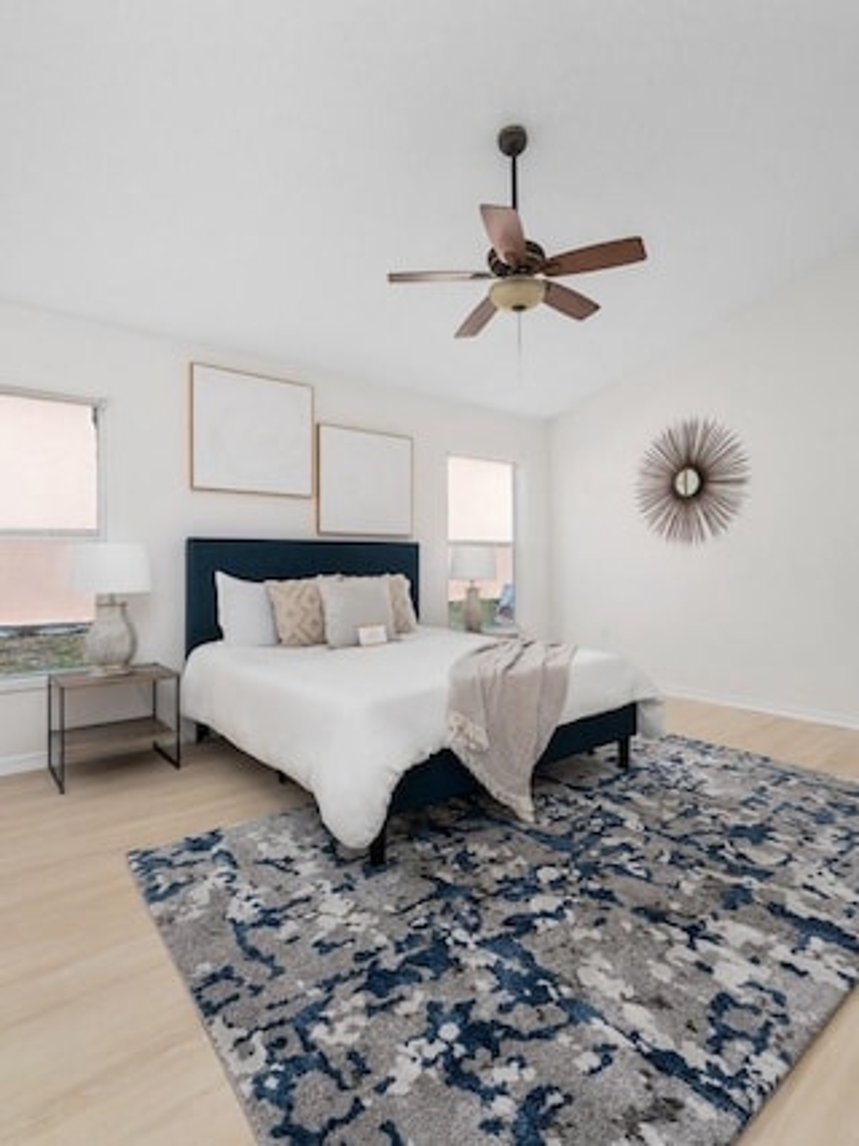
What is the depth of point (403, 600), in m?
4.027
